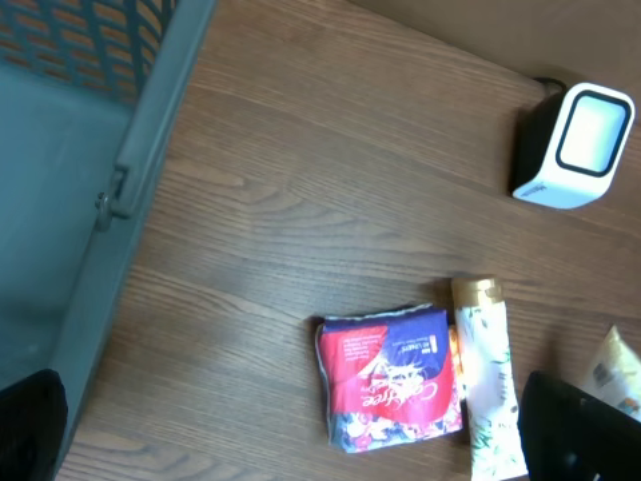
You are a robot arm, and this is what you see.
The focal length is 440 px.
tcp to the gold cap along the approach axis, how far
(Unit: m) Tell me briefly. Roughly 0.303 metres ahead of the tips.
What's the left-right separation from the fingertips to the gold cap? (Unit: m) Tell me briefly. My estimate is 0.196 metres to the right.
